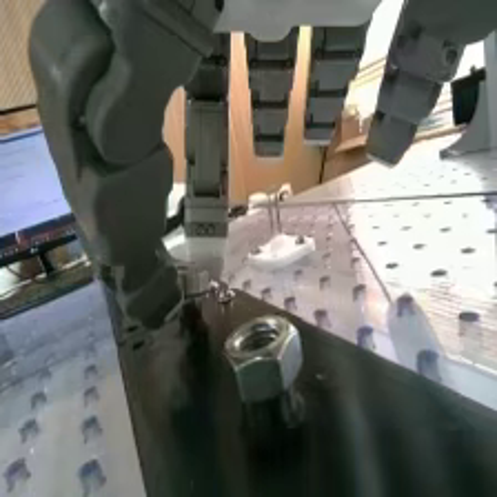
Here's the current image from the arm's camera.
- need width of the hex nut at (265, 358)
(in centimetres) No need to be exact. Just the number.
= 2
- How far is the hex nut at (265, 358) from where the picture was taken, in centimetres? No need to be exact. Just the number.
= 7
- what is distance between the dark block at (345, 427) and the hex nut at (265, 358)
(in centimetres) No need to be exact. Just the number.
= 2
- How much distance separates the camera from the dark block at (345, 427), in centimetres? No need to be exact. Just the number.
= 7
